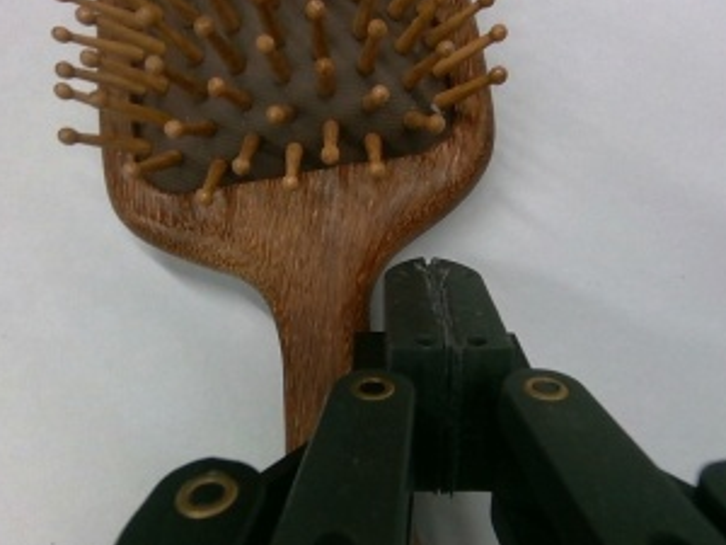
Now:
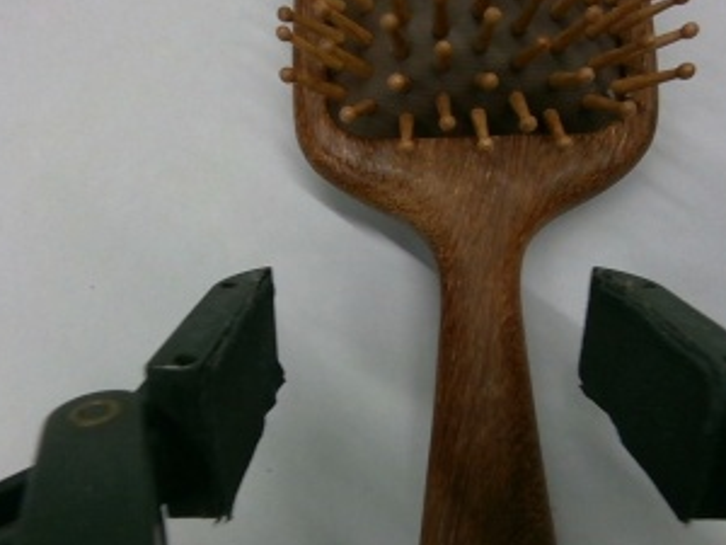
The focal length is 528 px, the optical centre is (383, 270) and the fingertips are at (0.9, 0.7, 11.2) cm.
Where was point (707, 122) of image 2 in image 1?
[554, 129]
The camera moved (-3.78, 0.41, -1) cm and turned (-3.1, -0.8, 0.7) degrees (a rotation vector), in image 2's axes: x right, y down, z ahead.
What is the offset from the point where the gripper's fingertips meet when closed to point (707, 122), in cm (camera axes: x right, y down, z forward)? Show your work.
Match in image 1: (554, 129)
Lens distortion: small
Corrected for the turn = (554, 129) rotated by (3.1, 0.8, -0.7) degrees = (563, 95)
Shift in x = 563 - 707 = -144 px
Pixels from centre = 563 - 383 = 180 px
Depth = (focal length * move right - pixels from centre * move ahead) / shift = (528 * (-3.78) - 180 * (-1)) / (-144) = (-1995.84 - (-180)) / (-144) = -1815.84 / (-144) = 12.6 cm
Right of the camera = (x - centre x) * depth / focal length = (707 - 383) * 12.6 / 528 = 7.7 cm
Down from the camera = (y - centre y) * depth / focal length = (122 - 270) * 12.6 / 528 = -3.5 cm
Offset = (right, down, depth) - fingertips = (7.7, -3.5, 12.6) - (0.9, 0.7, 11.2) = (6.8, -4.2, 1.4) cm
Between the fingers? no
